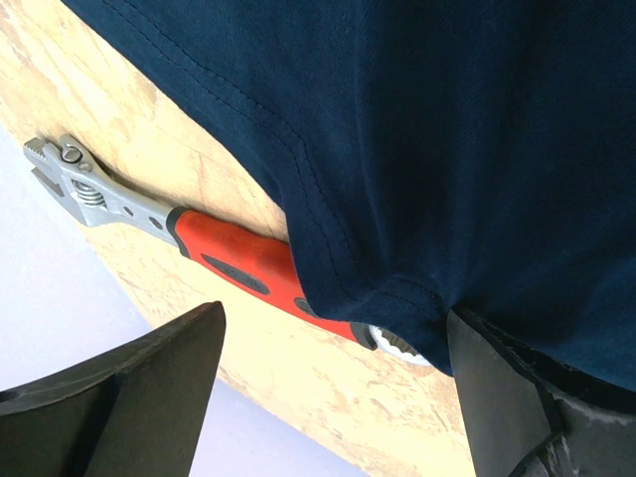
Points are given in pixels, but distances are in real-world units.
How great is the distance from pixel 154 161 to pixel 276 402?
0.293m

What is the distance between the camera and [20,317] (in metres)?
0.358

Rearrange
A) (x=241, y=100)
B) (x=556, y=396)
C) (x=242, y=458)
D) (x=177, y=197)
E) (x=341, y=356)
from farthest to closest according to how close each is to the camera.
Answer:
(x=242, y=458) > (x=341, y=356) > (x=177, y=197) > (x=241, y=100) > (x=556, y=396)

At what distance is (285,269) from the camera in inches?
6.63

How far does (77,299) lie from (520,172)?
40.6 centimetres

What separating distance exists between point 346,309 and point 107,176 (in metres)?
0.154

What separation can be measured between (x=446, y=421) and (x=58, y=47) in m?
0.244

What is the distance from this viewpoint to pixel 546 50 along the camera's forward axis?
0.070 meters

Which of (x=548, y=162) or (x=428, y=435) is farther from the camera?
(x=428, y=435)

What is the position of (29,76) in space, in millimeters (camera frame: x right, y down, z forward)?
(-131, -74, 207)

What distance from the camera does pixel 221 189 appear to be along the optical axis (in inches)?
7.05

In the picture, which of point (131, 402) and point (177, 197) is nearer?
point (131, 402)

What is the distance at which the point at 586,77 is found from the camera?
0.227 feet

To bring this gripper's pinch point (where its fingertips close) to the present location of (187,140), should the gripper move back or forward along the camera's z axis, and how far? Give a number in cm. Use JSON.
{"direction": "forward", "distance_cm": 1.9}

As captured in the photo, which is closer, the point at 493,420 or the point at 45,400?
the point at 45,400

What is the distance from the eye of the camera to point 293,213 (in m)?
0.137

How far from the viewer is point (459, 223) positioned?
107mm

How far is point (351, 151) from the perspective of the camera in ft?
0.365

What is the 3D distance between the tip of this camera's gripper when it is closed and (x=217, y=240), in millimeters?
70

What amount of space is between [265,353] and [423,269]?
211mm

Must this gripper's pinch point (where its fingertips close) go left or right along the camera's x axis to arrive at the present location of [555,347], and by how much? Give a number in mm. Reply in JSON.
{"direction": "right", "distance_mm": 62}

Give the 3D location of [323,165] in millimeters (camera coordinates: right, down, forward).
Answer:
(2, -21, 122)

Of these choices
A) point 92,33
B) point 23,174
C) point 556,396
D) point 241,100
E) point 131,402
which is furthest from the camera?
point 23,174

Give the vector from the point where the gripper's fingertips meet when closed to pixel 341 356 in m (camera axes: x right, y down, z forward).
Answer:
(0.007, 0.040, 0.088)

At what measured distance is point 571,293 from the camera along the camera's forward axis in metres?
0.103

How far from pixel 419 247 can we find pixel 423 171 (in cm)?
2.7

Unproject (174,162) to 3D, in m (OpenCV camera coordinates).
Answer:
(-0.060, -0.032, 0.187)
